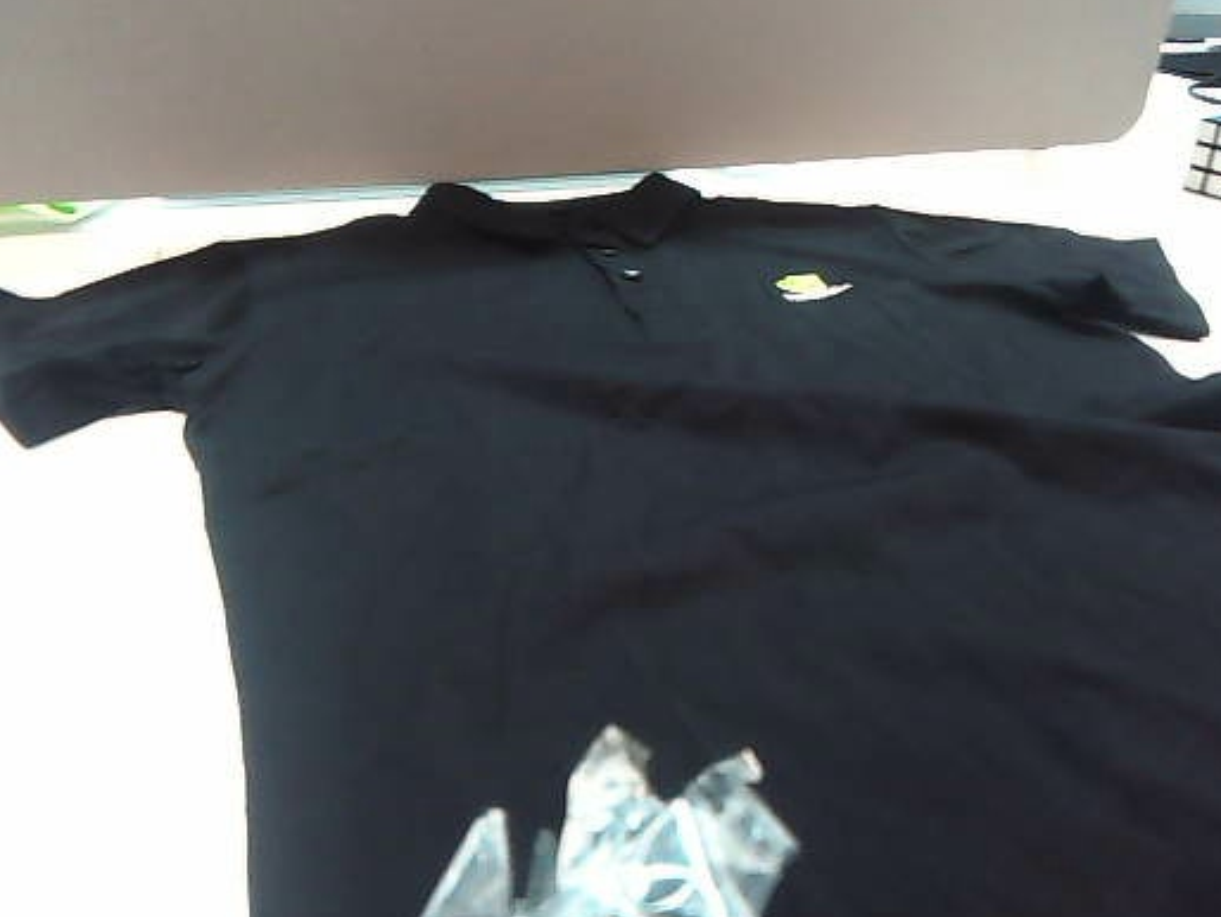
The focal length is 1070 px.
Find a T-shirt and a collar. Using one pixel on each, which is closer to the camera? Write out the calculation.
T-shirt: pixel (839, 490), depth ≈ 43.2 cm
Collar: pixel (635, 217), depth ≈ 73.2 cm
Comparison: 43.2 < 73.2
Answer: T-shirt
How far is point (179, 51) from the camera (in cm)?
65.6
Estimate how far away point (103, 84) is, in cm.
65.4
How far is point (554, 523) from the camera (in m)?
0.41
